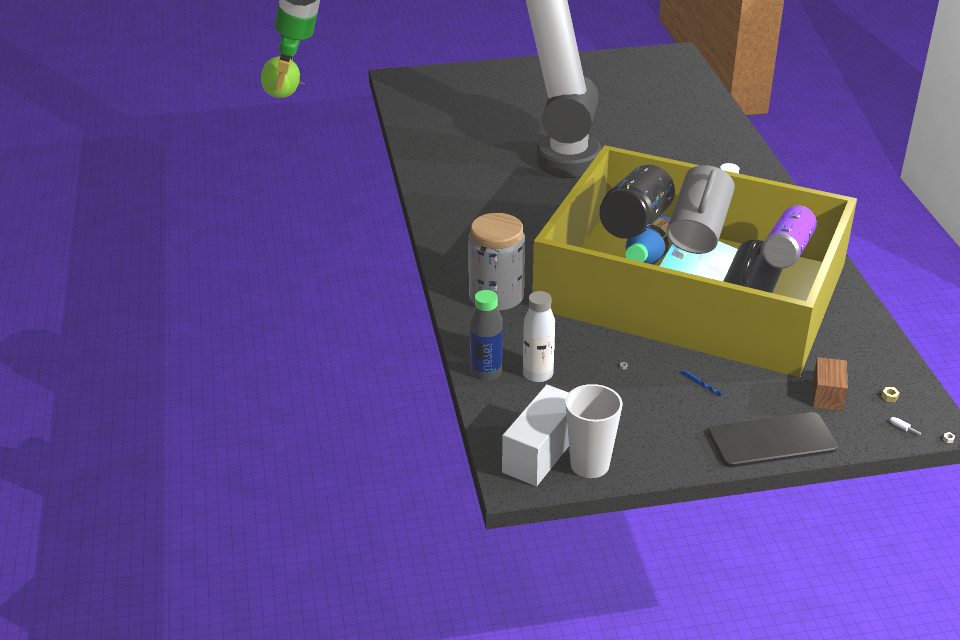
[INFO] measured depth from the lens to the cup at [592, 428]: 1.61 m
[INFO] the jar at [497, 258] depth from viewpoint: 1.89 m
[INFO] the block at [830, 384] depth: 1.75 m
